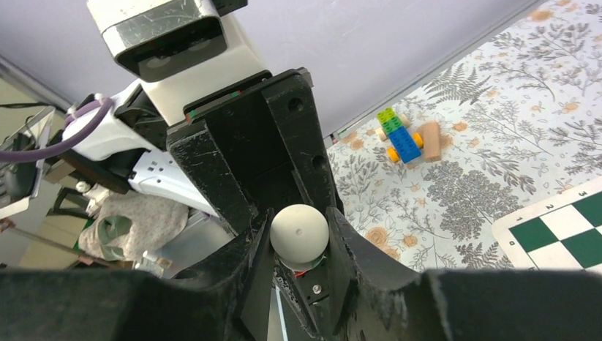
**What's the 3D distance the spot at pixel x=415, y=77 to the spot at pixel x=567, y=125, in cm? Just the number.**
32.2

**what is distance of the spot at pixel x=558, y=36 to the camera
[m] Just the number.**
0.533

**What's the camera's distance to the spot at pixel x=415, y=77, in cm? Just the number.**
70.3

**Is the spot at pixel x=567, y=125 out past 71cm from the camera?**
No

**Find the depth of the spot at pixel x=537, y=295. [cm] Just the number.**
3.1

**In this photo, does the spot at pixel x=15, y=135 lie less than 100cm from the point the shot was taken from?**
Yes

